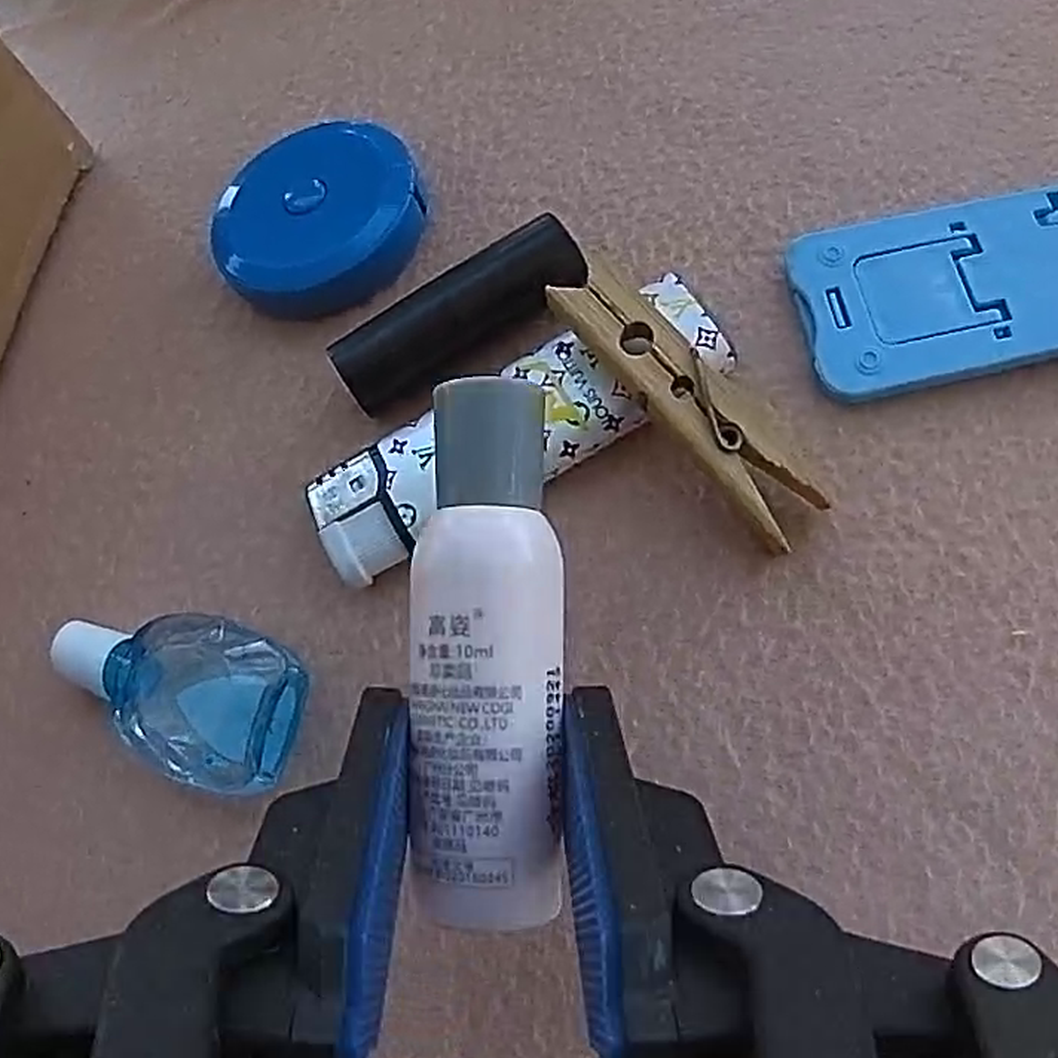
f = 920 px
Prompt: If a pointer landed on the grey cap at column 491, row 421 when it was meant for the wooden clothespin, which direction would correct it, right or left?
Response: Right

Prompt: Using clock directions with 12 straight ahead, is the wooden clothespin nearer 3 o'clock or 9 o'clock for someone in front of the camera facing it?
Response: 9 o'clock

